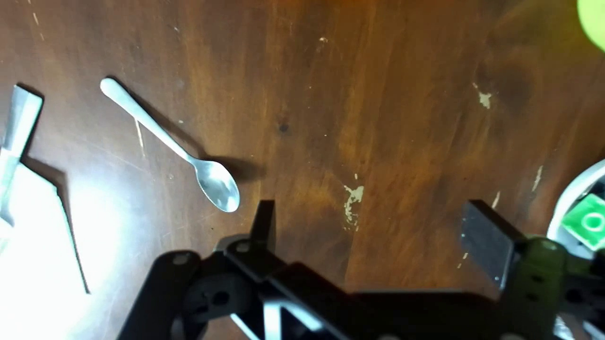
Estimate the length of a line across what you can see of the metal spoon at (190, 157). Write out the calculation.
Real size ~ 13.2 cm
Opposite edges: (113, 79), (238, 205)
Size in pixels = sqrt((238 - 113)**2 + (205 - 79)**2) = 177 px
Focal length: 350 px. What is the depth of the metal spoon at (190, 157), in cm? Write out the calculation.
Distance from the camera = focal length * real size / size in pixels = 350 * 13.2 / 177 = 26.1 cm
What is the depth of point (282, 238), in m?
0.32
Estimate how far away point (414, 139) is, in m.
0.27
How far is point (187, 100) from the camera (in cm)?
25.4
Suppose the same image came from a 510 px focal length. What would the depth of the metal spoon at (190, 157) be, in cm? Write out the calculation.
Distance from the camera = focal length * real size / size in pixels = 510 * 13.2 / 177 = 38.0 cm
